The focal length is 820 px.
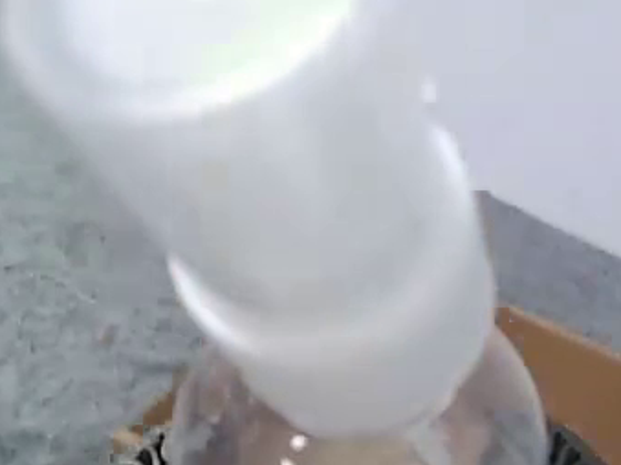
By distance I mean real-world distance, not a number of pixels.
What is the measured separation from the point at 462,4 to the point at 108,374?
1.044 feet

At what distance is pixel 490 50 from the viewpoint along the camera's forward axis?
520 millimetres

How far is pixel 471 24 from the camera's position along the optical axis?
522mm

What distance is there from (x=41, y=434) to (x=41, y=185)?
190mm

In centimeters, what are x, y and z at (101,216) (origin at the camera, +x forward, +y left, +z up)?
(46.0, 11.2, 0.8)

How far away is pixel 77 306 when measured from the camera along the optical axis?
1.289ft

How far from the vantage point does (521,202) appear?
0.54 metres

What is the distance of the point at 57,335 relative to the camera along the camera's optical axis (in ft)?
1.23

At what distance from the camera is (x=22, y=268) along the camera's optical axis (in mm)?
412

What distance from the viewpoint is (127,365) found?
36.4cm

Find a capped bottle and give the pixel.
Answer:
[323, 266]

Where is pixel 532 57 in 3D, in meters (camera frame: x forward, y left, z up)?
(0.503, -0.137, 0.109)

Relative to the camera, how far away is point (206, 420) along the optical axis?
101mm
